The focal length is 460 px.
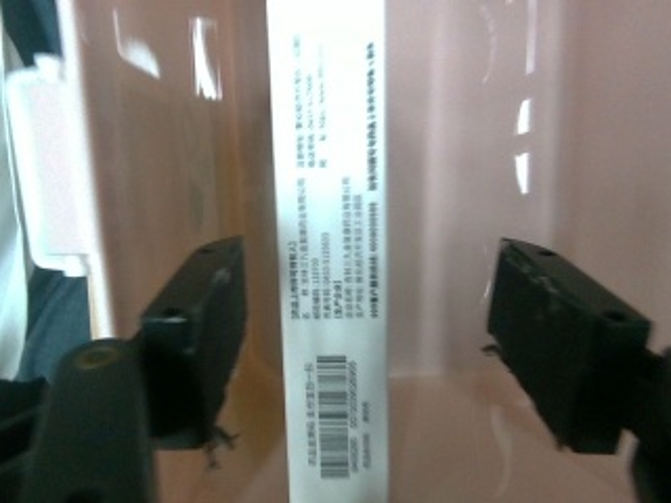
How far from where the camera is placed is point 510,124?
20.0 cm

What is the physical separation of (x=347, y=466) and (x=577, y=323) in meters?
0.078

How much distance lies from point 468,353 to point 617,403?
0.146 metres

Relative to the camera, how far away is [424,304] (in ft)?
0.706

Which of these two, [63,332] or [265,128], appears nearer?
[265,128]

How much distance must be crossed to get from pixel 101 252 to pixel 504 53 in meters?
0.180

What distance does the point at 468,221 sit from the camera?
20.8 centimetres

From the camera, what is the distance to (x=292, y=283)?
116 mm

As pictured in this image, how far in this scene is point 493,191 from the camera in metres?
0.206

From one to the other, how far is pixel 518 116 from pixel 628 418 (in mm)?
155

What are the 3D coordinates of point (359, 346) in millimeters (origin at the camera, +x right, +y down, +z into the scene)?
(6, 25, 119)

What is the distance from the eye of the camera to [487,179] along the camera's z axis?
0.205 metres

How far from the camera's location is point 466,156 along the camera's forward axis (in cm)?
20.3

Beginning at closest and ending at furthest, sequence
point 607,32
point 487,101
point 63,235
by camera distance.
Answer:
point 63,235, point 607,32, point 487,101

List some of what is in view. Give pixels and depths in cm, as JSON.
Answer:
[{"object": "white carton", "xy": [328, 210], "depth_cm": 11.4}]

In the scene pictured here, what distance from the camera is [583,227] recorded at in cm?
19.6

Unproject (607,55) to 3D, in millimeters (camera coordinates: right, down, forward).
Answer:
(104, -75, 176)

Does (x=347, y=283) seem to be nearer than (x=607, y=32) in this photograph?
Yes
